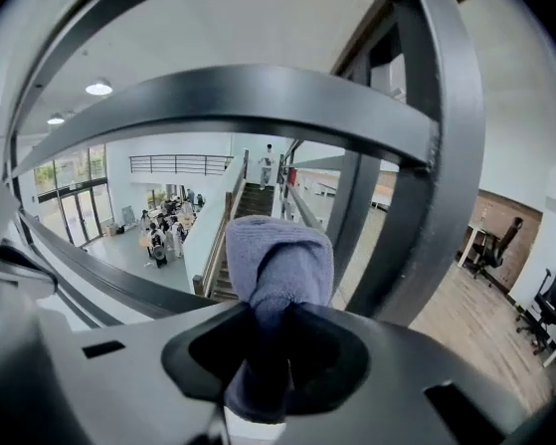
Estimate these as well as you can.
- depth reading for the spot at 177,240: 4.6 m
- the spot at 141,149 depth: 5.6 m
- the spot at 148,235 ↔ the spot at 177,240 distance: 1.0 m
